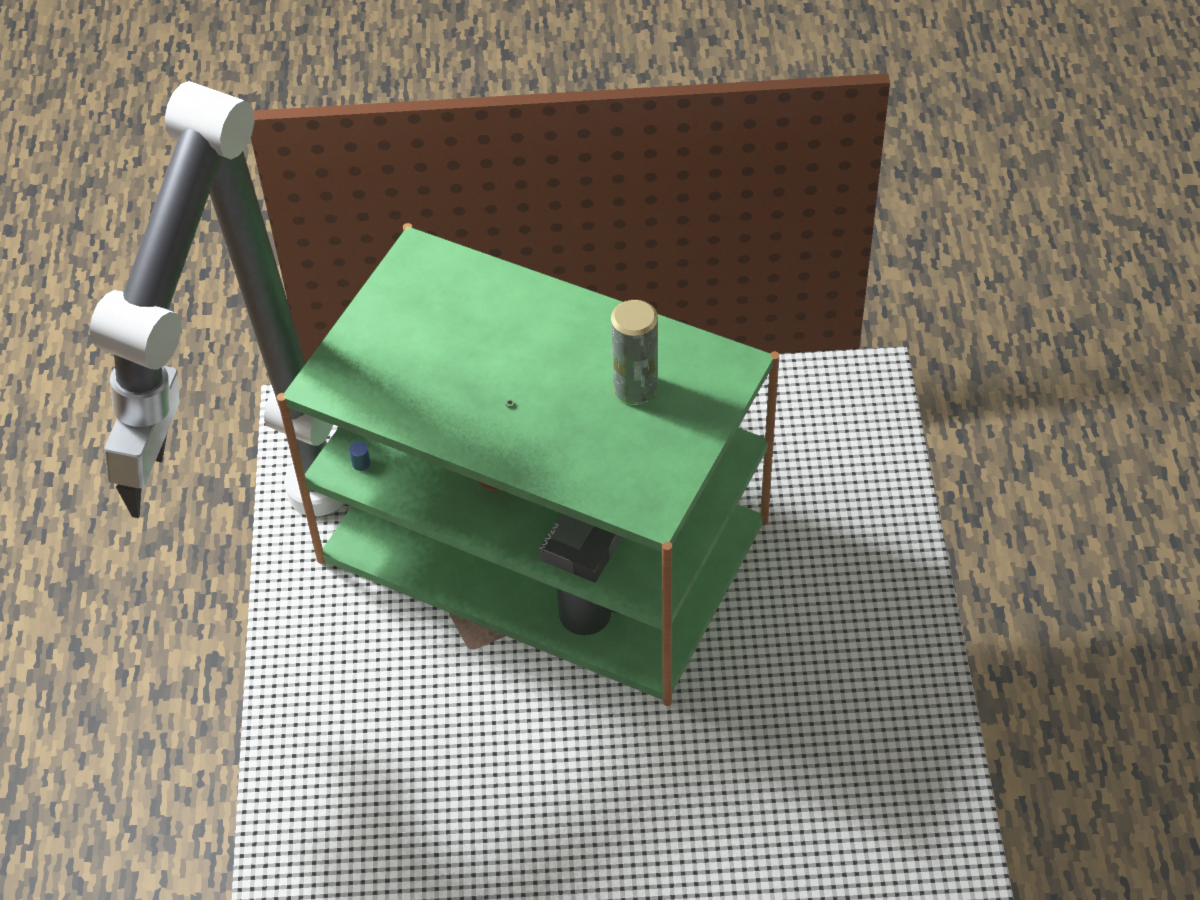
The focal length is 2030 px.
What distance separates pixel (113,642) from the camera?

~3.42 m.

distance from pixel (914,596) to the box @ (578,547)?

~0.48 m.

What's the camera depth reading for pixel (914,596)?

~2.64 m.

